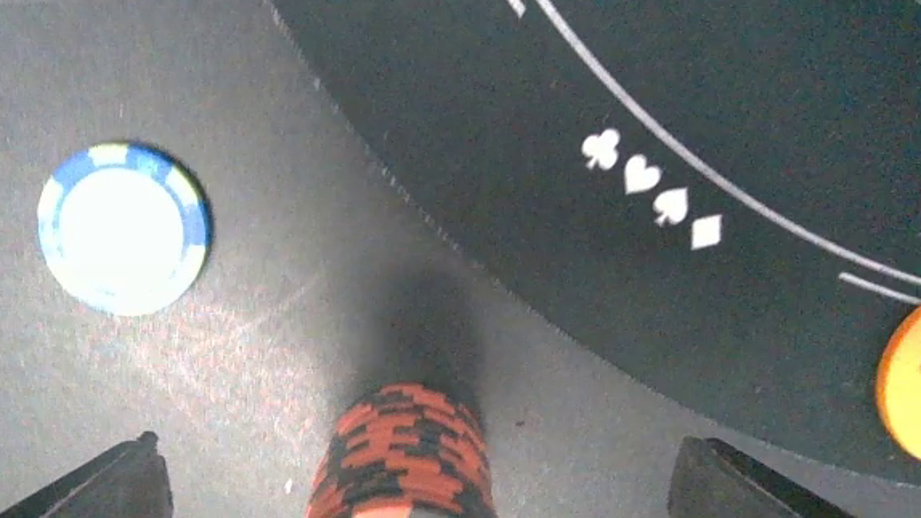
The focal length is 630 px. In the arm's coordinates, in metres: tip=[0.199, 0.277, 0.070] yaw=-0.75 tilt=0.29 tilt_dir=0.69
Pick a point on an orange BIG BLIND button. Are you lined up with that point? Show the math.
Orange BIG BLIND button: at (899, 379)
Going straight down, the gripper lands at: (409, 349)
Gap right in the image ≈ 0.120 m
Gap up in the image ≈ -0.008 m
Image right, in the arm's axes = (cos(yaw), sin(yaw)) = (cos(-0.75), sin(-0.75)) = (0.732, -0.682)
Image up, in the arm's axes = (-sin(yaw), cos(yaw)) = (0.682, 0.732)
Move = gap right × image right + gap up × image up = 0.120 × (0.732, -0.682) + (-0.008) × (0.682, 0.732) = (0.082, -0.088) m
Goal = tip + move = (0.199, 0.277) + (0.082, -0.088) = (0.281, 0.189) m
Length of the move = √(0.082² + (-0.088)²) = 0.120 m
Lined up (within 0.02 m)? 0.120 ≥ 0.02, so no
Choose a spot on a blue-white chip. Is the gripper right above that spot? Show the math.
Blue-white chip: at (122, 212)
Going straight down, the gripper lands at: (409, 349)
Gap right in the image ≈ -0.067 m
Gap up in the image ≈ 0.035 m
Image right, in the arm's axes = (cos(yaw), sin(yaw)) = (cos(-0.75), sin(-0.75)) = (0.732, -0.682)
Image up, in the arm's axes = (-sin(yaw), cos(yaw)) = (0.682, 0.732)
Move = gap right × image right + gap up × image up = -0.067 × (0.732, -0.682) + 0.035 × (0.682, 0.732) = (-0.025, 0.071) m
Goal = tip + move = (0.199, 0.277) + (-0.025, 0.071) = (0.174, 0.348) m
Length of the move = √((-0.025)² + 0.071²) = 0.075 m
Lined up (within 0.02 m)? 0.075 ≥ 0.02, so no
